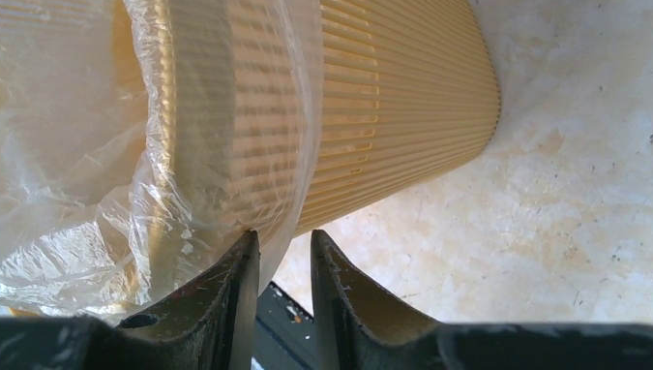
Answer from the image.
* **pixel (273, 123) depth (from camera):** 12 centimetres
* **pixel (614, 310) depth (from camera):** 31 centimetres
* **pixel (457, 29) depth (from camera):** 28 centimetres
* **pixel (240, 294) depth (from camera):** 10 centimetres
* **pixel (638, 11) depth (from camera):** 28 centimetres
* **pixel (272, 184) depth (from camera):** 12 centimetres
